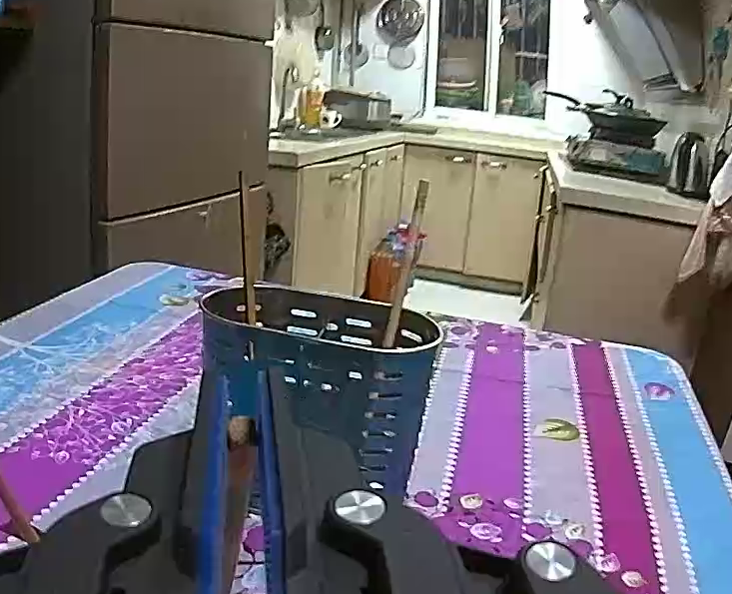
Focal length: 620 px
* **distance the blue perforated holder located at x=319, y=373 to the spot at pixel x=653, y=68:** 2.50 m.
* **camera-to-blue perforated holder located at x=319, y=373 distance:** 0.35 m.
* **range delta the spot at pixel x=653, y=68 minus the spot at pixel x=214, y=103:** 1.08 m.
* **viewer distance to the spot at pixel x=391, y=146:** 2.96 m.
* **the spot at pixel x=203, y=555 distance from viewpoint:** 0.07 m.
